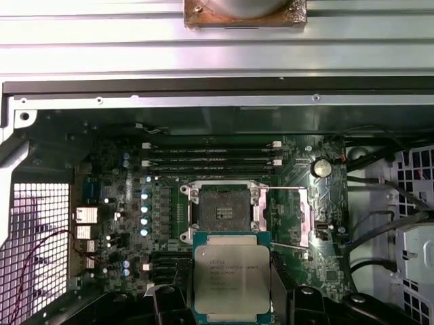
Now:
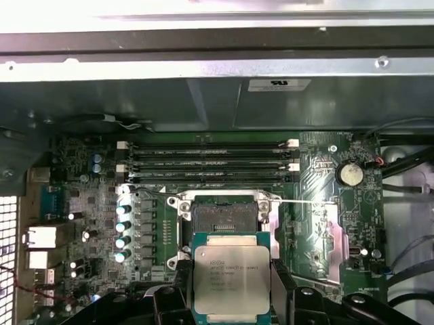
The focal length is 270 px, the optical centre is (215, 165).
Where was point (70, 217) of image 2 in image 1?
[106, 201]
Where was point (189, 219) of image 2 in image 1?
[197, 202]
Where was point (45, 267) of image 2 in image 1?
[88, 237]
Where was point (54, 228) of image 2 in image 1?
[96, 208]
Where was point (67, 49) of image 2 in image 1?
[133, 89]
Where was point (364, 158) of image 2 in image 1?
[333, 155]
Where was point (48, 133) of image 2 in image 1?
[93, 136]
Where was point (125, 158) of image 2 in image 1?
[148, 155]
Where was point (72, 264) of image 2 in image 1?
[108, 237]
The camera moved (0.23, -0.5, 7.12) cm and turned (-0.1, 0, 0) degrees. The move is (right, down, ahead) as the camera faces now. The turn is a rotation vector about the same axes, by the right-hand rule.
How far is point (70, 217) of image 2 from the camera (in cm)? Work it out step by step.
In image 1: (106, 201)
Lens distortion: small
With the camera's turn undone = (106, 201) rotated by (0.1, 0, 0) degrees = (106, 201)
Shift in x = 106 - 70 = 36 px
Pixels from centre = 106 - 215 = -109 px
Depth = (focal length * move right - pixels from centre * move ahead) / shift = (270 * 0.23 - (-109) * 7.12) / 36 = (62.1 - (-776.08)) / 36 = 838.18 / 36 = 23.3 cm
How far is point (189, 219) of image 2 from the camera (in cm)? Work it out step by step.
In image 1: (197, 202)
Lens distortion: small
With the camera's turn undone = (197, 202) rotated by (0.1, 0, 0) degrees = (197, 202)
Shift in y = 202 - 219 = -17 px
Pixels from centre = 202 - 165 = 37 px
Depth = (focal length * move down - pixels from centre * move ahead) / shift = (270 * (-0.5) - 37 * 7.12) / (-17) = (-135 - 263.44) / (-17) = -398.44 / (-17) = 23.4 cm
